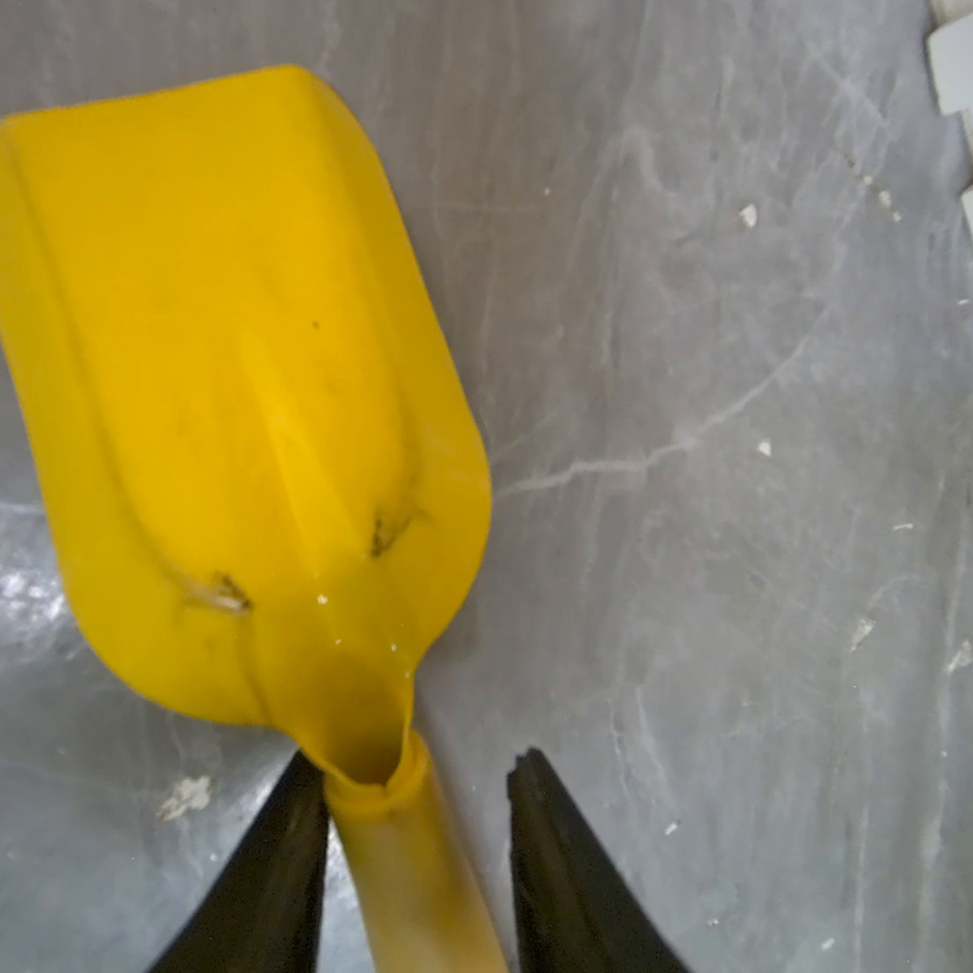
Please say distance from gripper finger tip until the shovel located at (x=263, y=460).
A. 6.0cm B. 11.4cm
A. 6.0cm
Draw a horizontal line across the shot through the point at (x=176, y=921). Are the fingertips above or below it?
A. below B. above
B. above
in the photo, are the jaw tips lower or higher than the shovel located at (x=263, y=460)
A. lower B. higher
A. lower
